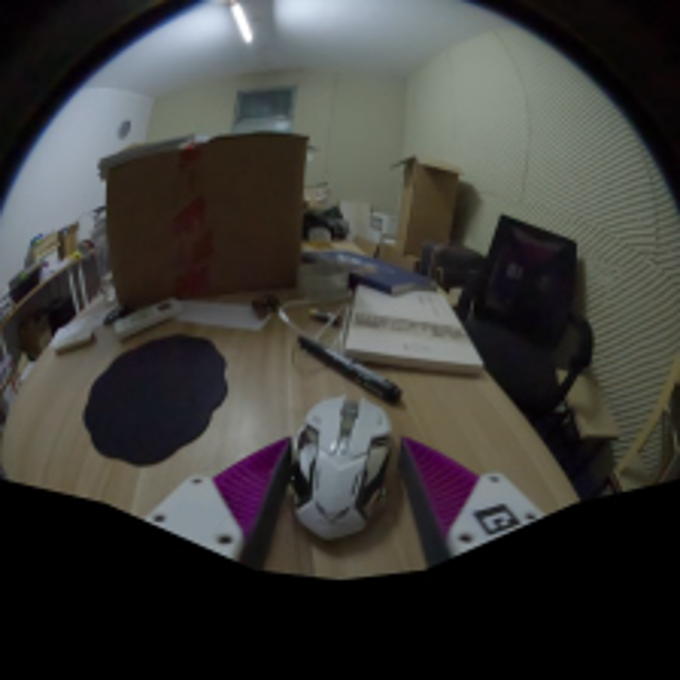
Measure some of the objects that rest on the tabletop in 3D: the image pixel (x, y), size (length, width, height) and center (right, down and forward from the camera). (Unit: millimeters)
1. white computer mouse: [341, 450], [100, 64, 37], [0, 90, 168] mm

